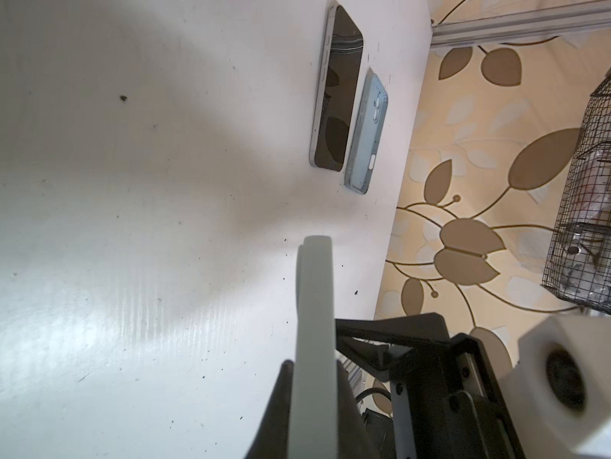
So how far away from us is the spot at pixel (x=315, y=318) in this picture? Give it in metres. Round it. Close to 0.07 m.
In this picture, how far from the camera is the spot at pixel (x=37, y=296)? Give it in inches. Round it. The spot at pixel (x=37, y=296) sits about 5 in away.
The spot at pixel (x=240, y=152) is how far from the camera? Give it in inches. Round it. Close to 8 in.
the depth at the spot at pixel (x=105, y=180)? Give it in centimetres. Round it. Maybe 13 cm.
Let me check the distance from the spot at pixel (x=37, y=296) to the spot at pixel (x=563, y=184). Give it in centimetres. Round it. 78 cm
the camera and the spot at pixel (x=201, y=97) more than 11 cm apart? yes
